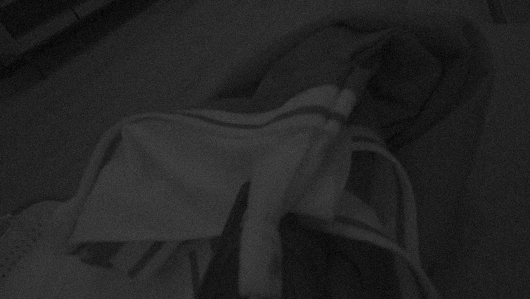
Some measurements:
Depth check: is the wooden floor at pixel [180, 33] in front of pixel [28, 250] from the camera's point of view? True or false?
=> false
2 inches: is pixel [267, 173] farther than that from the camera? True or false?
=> true
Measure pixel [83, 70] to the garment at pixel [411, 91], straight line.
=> 60.6 inches
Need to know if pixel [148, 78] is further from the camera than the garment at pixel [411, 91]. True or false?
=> true
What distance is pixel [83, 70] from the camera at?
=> 51.6 inches
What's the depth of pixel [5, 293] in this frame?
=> 18.1 inches
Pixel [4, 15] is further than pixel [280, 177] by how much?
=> 44.2 inches
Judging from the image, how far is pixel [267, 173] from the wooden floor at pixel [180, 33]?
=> 59.0 inches
